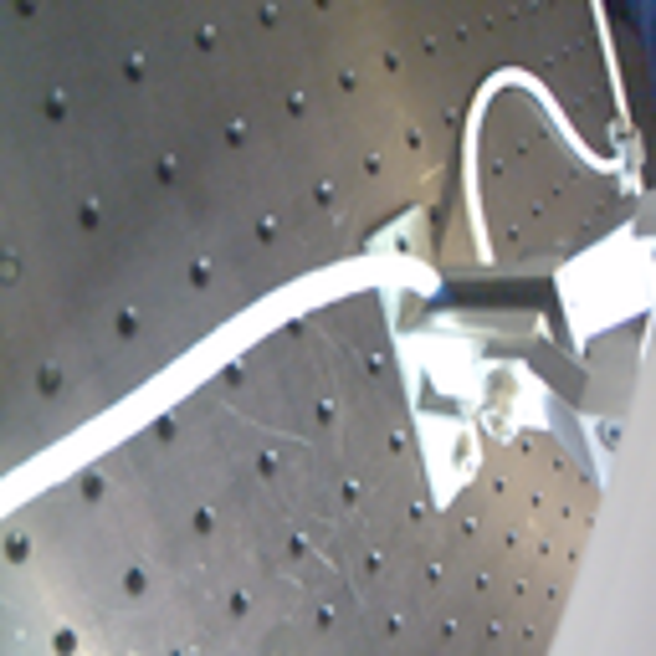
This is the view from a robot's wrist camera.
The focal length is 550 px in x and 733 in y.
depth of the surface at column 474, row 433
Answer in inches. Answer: Roughly 8.7 inches from the viewpoint.
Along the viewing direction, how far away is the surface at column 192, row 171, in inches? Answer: Approximately 6.0 inches.
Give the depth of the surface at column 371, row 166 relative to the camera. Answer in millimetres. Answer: Maybe 197 millimetres.
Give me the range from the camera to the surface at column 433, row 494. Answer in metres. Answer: Roughly 0.209 metres.
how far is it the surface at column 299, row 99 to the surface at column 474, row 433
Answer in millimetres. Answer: About 123 millimetres, straight-line.
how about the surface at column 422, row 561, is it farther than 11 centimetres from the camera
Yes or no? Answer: yes
